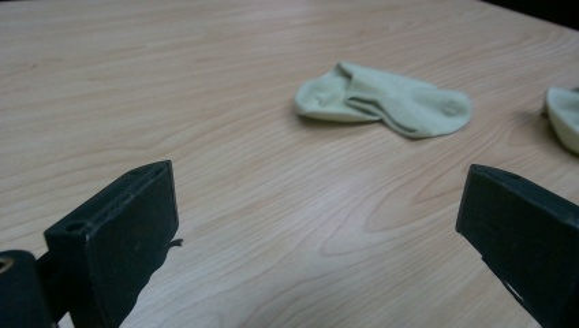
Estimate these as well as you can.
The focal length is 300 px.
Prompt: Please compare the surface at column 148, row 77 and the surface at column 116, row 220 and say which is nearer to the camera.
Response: the surface at column 116, row 220

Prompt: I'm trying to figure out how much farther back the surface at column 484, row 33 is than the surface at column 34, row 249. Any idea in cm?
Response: approx. 26.8 centimetres

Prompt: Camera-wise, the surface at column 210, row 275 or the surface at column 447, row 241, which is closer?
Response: the surface at column 210, row 275

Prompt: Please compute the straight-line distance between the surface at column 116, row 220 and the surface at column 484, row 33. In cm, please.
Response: approx. 49.8 centimetres

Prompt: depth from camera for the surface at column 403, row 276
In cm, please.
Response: approx. 13.8 centimetres

